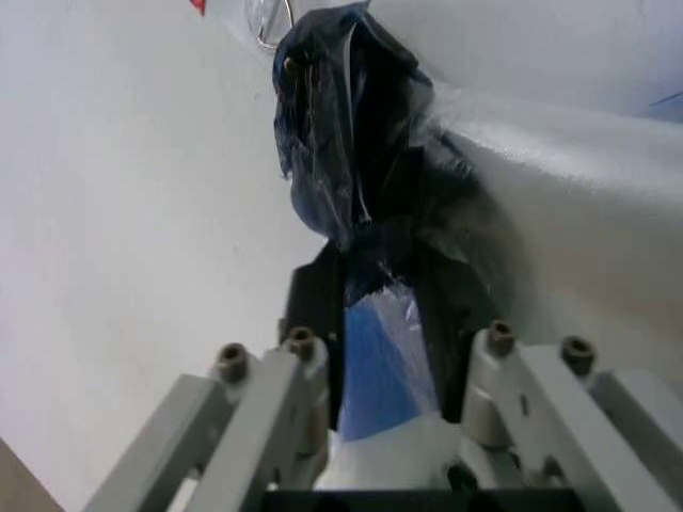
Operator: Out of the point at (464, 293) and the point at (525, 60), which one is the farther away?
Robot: The point at (525, 60)
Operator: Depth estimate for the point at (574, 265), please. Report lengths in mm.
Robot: 128 millimeters
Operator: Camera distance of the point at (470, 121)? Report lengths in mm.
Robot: 134 millimeters
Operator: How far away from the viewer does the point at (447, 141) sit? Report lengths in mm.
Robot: 137 millimeters
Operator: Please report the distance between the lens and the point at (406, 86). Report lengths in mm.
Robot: 126 millimeters
